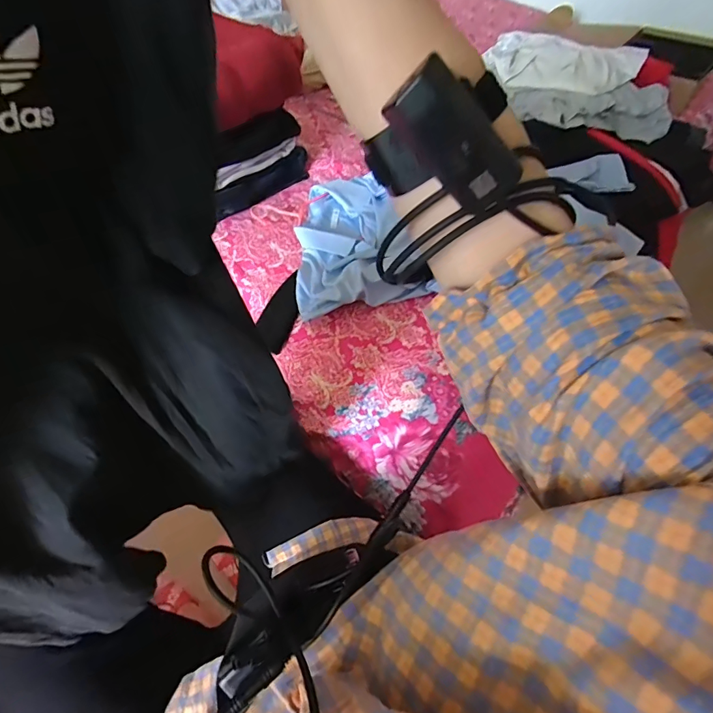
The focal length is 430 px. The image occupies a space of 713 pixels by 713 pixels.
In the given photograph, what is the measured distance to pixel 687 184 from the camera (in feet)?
3.263

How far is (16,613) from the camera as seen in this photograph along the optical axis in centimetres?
36.6

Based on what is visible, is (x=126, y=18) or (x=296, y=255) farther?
(x=296, y=255)

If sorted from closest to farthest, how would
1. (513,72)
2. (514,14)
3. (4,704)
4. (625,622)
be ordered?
1. (625,622)
2. (4,704)
3. (513,72)
4. (514,14)

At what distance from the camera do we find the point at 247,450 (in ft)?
1.465

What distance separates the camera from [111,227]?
32.6 cm

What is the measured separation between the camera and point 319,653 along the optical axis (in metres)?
0.316

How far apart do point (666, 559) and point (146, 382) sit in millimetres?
404

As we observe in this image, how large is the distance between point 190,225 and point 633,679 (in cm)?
37.0

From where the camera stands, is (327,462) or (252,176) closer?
(327,462)

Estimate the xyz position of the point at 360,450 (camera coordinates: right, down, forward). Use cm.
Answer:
(0.6, 14.6, 66.1)

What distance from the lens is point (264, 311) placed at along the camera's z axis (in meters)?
0.704

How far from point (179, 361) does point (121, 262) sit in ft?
0.334

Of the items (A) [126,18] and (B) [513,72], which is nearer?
(A) [126,18]

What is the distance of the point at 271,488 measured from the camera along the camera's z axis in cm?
56.8

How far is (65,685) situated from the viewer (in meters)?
0.428

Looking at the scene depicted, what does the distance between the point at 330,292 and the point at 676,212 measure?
835 mm

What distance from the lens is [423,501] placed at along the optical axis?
627mm

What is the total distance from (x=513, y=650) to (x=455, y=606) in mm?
34

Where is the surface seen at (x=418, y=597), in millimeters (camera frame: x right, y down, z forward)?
(38, 147, 259)

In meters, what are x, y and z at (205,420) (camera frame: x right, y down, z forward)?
(-0.154, 0.065, 0.433)

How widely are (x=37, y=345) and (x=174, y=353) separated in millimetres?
105

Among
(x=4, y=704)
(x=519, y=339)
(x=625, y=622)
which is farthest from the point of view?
(x=4, y=704)
